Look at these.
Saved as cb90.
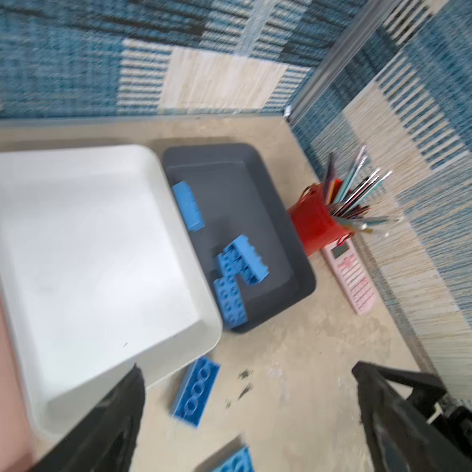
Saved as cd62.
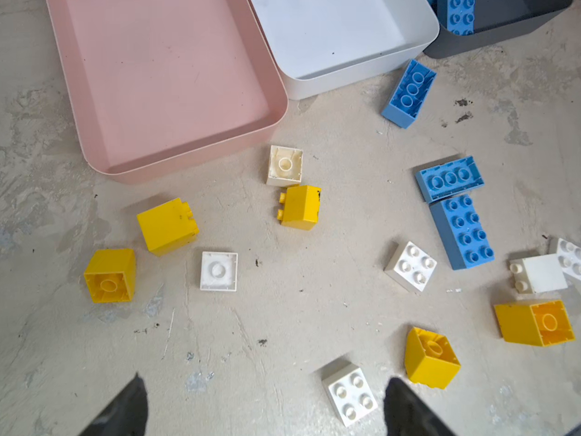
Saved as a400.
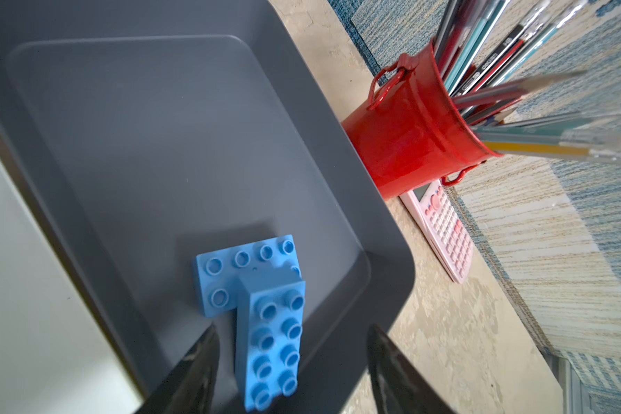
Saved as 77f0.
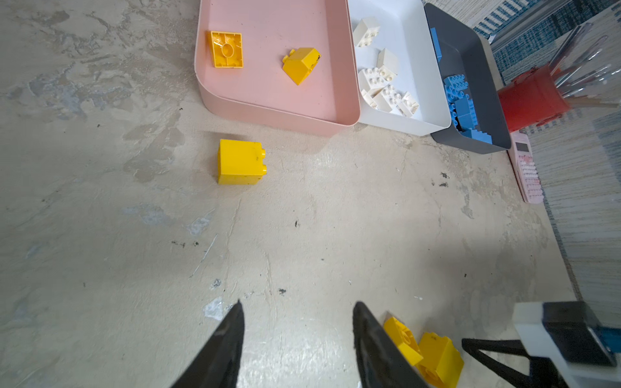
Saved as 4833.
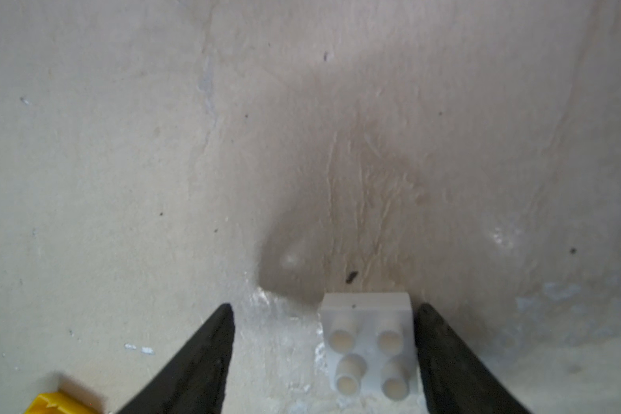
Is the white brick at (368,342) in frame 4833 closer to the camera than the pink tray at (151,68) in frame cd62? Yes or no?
yes
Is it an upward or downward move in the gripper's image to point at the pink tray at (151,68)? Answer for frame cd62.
up
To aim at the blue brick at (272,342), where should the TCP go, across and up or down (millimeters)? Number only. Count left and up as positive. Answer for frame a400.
[+10, -25]
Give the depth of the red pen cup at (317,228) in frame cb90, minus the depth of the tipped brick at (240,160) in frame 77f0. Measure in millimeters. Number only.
229
